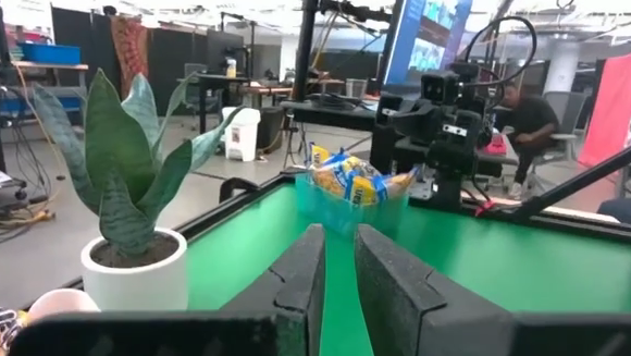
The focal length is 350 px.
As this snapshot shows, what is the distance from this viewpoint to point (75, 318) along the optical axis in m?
0.04

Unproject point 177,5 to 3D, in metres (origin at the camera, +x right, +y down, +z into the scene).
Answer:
(-2.079, -2.596, 5.244)

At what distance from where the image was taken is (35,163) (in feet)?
10.83

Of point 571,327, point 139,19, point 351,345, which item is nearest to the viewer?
point 571,327

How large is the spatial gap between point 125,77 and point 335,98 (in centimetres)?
527.3

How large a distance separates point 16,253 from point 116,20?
14.442ft

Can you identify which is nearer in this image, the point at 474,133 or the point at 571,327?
the point at 571,327

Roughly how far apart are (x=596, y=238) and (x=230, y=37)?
15.754 feet

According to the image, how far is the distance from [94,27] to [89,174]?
5.90 metres

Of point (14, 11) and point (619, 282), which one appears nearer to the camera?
point (619, 282)

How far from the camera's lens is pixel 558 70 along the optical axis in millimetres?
4522

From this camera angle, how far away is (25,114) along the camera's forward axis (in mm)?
2809

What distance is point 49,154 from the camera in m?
3.71

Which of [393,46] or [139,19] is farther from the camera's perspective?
[139,19]

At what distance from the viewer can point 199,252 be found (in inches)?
19.38

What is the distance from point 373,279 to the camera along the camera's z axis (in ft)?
0.28

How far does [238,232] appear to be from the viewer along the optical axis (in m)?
0.56

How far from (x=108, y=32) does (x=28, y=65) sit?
1891 mm

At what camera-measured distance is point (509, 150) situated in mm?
1083

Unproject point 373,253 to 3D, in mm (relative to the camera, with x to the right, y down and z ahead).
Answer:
(14, 18, 84)

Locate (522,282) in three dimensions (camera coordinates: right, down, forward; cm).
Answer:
(27.9, 14.1, 47.6)

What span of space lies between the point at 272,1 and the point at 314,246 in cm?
566.4

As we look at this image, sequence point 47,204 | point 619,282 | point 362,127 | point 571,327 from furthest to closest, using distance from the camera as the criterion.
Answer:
point 47,204 → point 362,127 → point 619,282 → point 571,327
